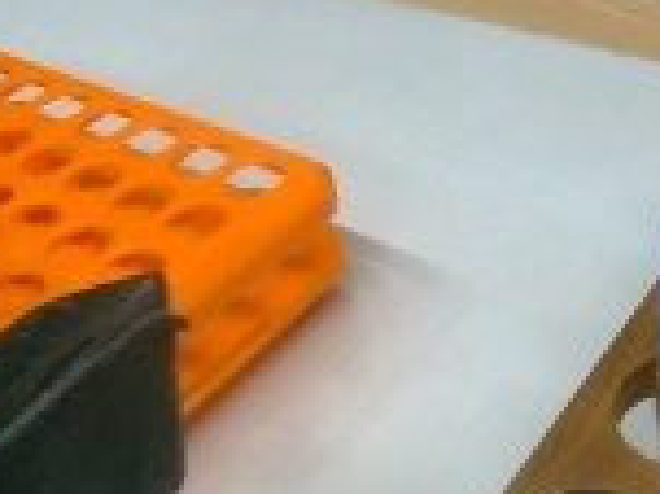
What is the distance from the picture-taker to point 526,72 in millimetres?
396

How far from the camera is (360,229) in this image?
1.097 feet

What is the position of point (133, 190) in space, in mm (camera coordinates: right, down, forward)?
(-55, -16, 292)

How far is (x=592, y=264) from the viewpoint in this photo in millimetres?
296

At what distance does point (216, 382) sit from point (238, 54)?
22.3cm

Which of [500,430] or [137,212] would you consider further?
[137,212]

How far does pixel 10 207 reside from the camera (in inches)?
11.61

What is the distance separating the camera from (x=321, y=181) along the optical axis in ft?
0.907

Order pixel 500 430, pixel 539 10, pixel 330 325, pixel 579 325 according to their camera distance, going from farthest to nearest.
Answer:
pixel 539 10 > pixel 330 325 > pixel 579 325 > pixel 500 430

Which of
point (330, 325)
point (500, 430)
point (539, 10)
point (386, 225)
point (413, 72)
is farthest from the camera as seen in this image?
point (539, 10)

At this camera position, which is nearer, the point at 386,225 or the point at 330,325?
the point at 330,325

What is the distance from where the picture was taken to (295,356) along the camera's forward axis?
29.2 centimetres

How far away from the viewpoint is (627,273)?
0.290 meters

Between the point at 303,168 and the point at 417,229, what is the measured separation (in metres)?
0.062

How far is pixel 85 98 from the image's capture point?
340mm

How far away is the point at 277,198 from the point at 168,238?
0.102ft

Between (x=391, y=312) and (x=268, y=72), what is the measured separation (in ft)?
0.578

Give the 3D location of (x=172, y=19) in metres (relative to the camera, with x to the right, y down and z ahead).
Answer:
(-0.074, -0.112, 0.495)

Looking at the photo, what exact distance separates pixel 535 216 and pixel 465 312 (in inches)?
2.02

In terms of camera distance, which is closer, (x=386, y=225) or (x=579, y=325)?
(x=579, y=325)

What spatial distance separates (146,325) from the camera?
0.270 ft

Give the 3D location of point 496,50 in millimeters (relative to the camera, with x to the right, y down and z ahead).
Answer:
(74, -87, 416)

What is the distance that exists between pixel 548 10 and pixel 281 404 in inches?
11.41
